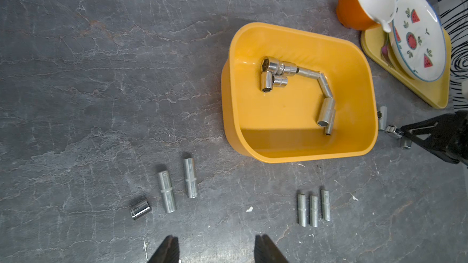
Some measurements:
Please say if the slim socket located at [302, 198] is on the left or right of the tool. Answer in a sentence.
The lateral correction needed for the slim socket located at [302, 198] is to the right.
How much does the wrist need to advance for the fingertips to be even with the slim socket located at [302, 198]? Answer in a sentence.
Along where the gripper points, the separation between its tips and the slim socket located at [302, 198] is 15.6cm.
